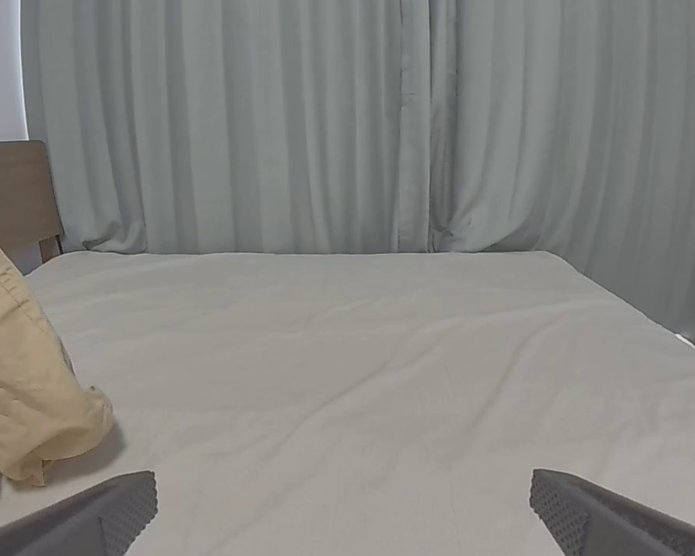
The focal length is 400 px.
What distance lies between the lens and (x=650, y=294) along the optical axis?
143.3cm

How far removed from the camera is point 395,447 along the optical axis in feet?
1.625

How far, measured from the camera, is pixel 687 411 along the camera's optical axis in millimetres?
509

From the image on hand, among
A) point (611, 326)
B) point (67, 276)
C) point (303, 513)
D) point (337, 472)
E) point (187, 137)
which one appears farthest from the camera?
point (187, 137)

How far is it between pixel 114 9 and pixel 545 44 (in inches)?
61.40

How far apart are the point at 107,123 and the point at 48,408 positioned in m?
1.337

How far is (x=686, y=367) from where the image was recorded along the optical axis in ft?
2.097

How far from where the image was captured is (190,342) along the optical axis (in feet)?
2.577

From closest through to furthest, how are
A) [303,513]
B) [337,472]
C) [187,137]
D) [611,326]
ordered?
1. [303,513]
2. [337,472]
3. [611,326]
4. [187,137]

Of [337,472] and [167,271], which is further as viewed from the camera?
[167,271]

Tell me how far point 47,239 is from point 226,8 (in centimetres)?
113.3

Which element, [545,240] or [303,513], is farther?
[545,240]

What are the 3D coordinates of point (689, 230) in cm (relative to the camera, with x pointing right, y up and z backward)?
(137.8, 18.7, -132.9)

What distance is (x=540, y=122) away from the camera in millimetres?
1265

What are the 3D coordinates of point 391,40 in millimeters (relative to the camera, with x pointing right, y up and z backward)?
(152, 806, -1249)

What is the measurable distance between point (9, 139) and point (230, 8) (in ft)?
3.248

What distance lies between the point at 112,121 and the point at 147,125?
154 mm

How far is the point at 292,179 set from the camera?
4.682 feet

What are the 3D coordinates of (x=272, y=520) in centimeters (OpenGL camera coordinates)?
(-7.9, -25.9, -39.0)

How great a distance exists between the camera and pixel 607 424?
0.508m

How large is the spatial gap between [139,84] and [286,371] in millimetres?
1237

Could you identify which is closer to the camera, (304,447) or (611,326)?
(304,447)

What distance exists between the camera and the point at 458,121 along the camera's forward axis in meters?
1.331
